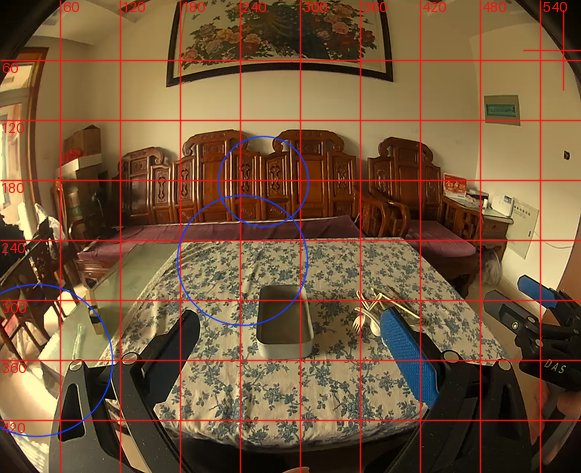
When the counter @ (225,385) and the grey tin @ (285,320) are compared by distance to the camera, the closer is the counter.
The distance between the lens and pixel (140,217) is 1.57 meters.
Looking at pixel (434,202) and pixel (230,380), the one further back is pixel (434,202).
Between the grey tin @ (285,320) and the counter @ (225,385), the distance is 0.23 meters.
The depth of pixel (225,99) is 1.37 meters.
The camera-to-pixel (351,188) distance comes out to 1.57 meters.
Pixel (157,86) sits 1.24 meters from the camera.
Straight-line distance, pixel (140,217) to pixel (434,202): 2.49 meters.
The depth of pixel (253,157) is 1.52 meters.
